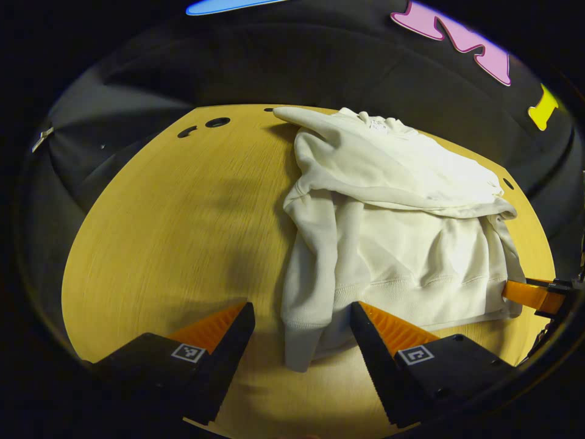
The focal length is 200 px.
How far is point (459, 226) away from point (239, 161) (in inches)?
12.80

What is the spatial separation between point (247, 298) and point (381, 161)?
22.5 cm

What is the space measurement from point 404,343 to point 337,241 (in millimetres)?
110

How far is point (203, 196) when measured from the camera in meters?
0.22

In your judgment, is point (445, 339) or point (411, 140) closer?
point (445, 339)

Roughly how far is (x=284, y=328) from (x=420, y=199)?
8.56 inches

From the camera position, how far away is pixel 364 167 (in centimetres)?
21.2

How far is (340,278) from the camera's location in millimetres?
148

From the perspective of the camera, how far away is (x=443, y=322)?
0.391ft

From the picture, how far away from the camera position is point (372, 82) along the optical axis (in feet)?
0.98

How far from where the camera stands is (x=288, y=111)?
267 millimetres

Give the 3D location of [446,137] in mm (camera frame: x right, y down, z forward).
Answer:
(446, -281, 389)

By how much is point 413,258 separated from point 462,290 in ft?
0.26

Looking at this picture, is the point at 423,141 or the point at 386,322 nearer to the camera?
the point at 386,322

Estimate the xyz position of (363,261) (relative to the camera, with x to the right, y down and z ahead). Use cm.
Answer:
(6.4, 4.3, 16.3)

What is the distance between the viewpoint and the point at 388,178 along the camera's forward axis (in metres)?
0.21

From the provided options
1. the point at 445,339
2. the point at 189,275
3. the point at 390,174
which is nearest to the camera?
the point at 445,339

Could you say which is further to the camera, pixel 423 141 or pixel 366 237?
pixel 423 141

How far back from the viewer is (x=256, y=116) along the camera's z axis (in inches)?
14.46

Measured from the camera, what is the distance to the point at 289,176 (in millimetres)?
246

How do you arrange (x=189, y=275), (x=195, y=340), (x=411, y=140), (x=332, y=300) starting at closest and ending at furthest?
1. (x=195, y=340)
2. (x=332, y=300)
3. (x=189, y=275)
4. (x=411, y=140)

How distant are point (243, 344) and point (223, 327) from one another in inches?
0.89

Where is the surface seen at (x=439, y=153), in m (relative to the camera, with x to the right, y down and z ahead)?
(0.310, -0.165, 0.308)
